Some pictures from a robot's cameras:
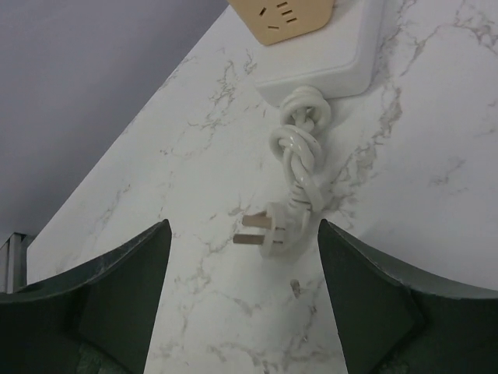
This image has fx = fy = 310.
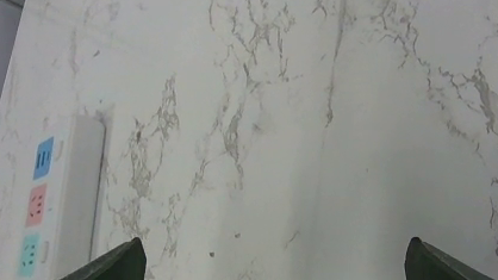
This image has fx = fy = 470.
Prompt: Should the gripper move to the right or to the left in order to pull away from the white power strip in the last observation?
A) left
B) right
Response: B) right

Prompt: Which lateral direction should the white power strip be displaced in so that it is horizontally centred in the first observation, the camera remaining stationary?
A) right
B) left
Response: B) left

